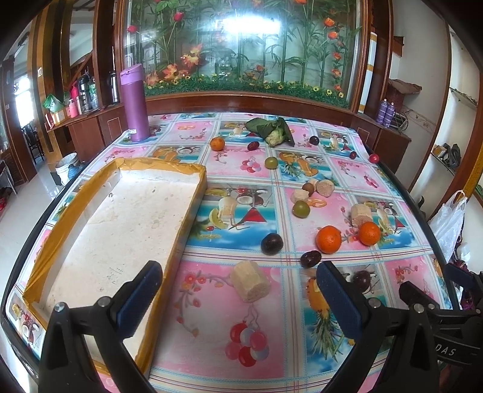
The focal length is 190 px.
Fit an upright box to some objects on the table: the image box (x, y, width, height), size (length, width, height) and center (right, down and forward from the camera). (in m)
- beige root vegetable piece: [230, 260, 40, 43]; [0.036, 0.027, 0.030]; [0.007, 0.085, 0.165] m
- dark purple grape: [261, 233, 22, 22]; [0.023, 0.018, 0.022]; [0.034, 0.056, 0.207] m
- green round fruit: [292, 200, 18, 18]; [0.023, 0.016, 0.021]; [0.084, 0.021, 0.254] m

